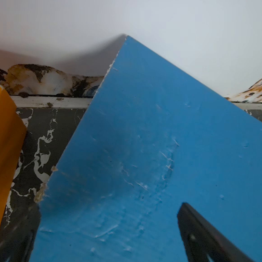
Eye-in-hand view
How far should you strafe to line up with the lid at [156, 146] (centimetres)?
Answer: right 4.5 centimetres
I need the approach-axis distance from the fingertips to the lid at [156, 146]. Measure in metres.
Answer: around 0.063 metres
